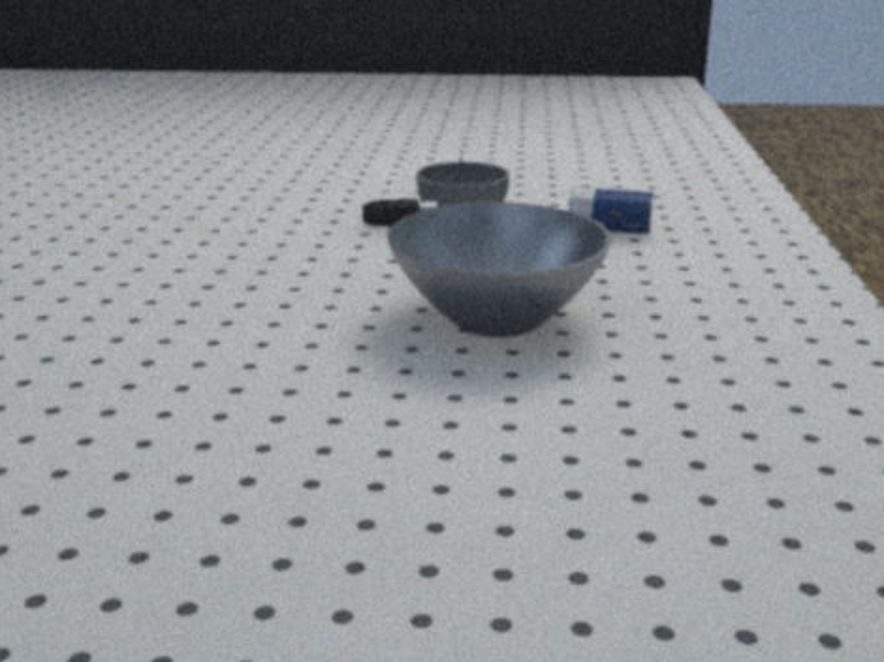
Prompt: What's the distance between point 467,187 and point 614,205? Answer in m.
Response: 0.096

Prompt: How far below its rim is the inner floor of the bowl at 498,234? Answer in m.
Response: 0.039

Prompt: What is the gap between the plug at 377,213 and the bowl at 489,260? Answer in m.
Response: 0.104

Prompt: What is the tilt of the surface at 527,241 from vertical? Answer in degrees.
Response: 34

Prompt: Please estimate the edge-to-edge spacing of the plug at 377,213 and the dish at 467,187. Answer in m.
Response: 0.010

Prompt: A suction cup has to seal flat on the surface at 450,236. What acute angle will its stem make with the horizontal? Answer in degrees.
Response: 32

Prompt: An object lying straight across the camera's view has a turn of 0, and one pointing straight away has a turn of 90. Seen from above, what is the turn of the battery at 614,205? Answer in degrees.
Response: 15

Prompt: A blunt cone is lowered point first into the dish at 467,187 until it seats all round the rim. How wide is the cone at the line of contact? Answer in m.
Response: 0.059

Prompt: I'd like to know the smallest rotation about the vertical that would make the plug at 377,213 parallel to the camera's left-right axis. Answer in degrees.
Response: 9

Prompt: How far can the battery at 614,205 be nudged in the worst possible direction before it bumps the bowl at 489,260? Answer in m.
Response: 0.094

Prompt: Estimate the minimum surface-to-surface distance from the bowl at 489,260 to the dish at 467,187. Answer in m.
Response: 0.116

